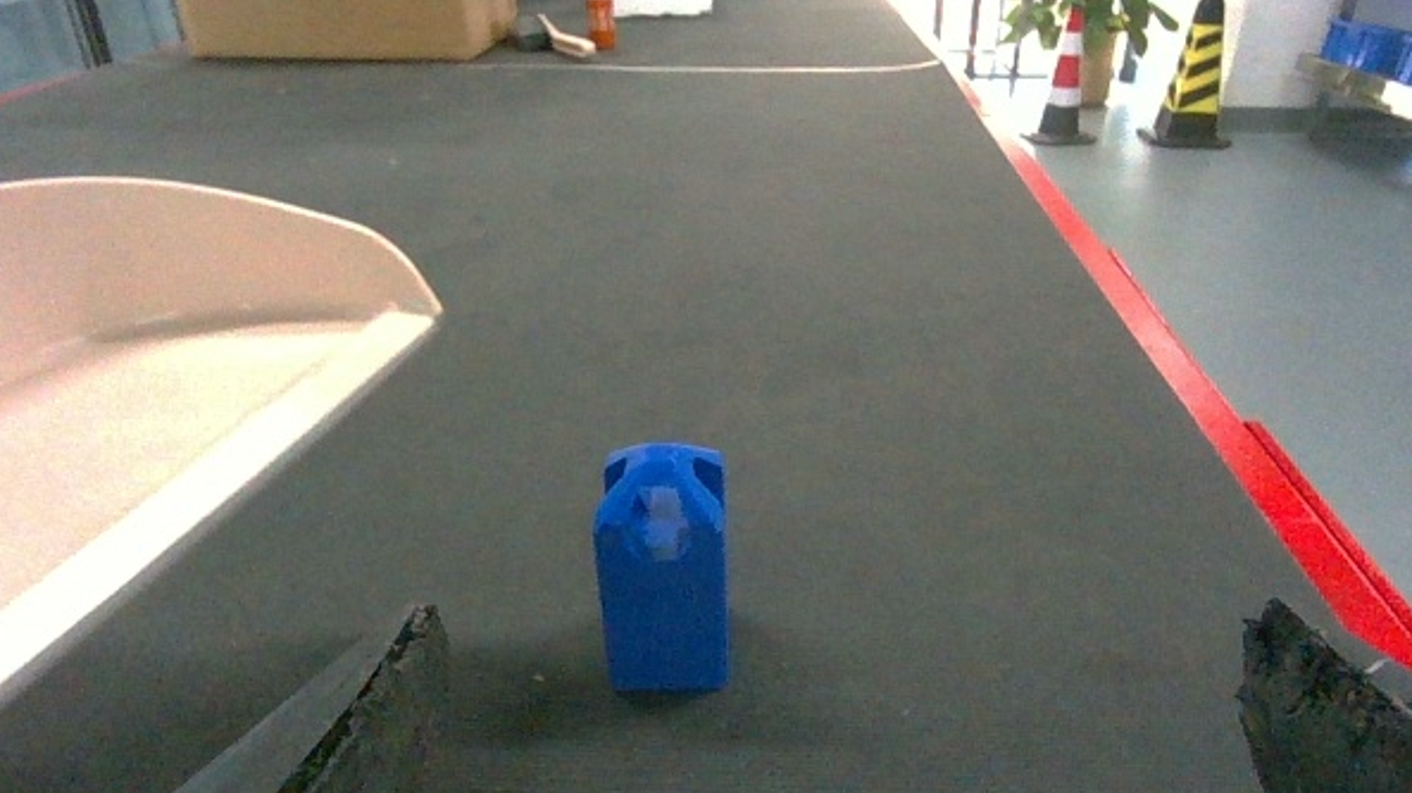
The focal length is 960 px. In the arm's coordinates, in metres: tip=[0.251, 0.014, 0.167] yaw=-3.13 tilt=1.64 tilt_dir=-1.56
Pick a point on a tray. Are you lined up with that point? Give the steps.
Tray: pixel (155, 379)
Going straight down, the gripper lands: below the picture
Offset right in the picture ~ -0.226 m
Offset up in the picture ~ 0.222 m
Picture right, in the arm's axes = (cos(yaw), sin(yaw)) = (cos(-3.13), sin(-3.13)) = (-1.000, -0.012)
Picture up, in the arm's axes = (-sin(yaw), cos(yaw)) = (0.012, -1.000)
Move = offset right * picture right + offset up * picture up = -0.226 * (-1.000, -0.012) + 0.222 * (0.012, -1.000) = (0.229, -0.219) m
Target = tip + move = (0.251, 0.014) + (0.229, -0.219) = (0.480, -0.205) m
Distance to move = sqrt(0.229**2 + (-0.219)**2) = 0.317 m
Lined up (within 0.02 m)? 0.317 >= 0.02, so no
